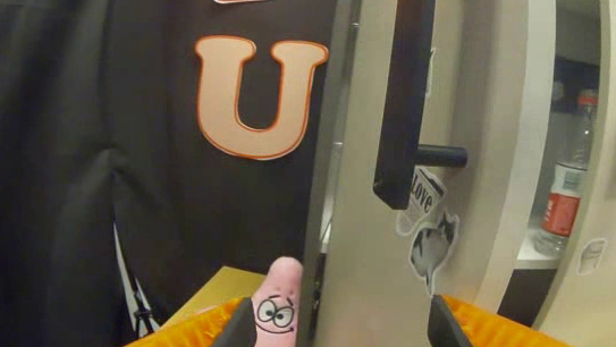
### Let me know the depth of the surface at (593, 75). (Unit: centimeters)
Approximately 52.6 cm.

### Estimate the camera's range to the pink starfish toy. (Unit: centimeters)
51.2 cm or so.

